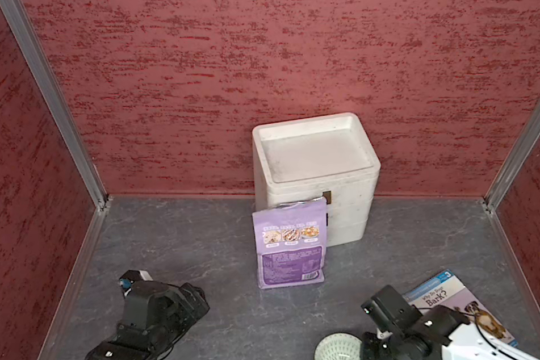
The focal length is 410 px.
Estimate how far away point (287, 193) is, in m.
0.93
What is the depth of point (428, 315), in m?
0.61
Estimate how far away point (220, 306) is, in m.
1.01
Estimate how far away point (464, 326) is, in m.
0.57
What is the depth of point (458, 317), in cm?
59.1
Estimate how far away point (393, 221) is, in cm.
117.8
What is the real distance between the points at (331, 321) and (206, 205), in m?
0.51
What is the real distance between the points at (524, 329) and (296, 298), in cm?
54.6
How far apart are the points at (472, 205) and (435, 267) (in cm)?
28.1
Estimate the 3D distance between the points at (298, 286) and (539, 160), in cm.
70.2
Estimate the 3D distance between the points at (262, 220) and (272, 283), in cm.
18.4
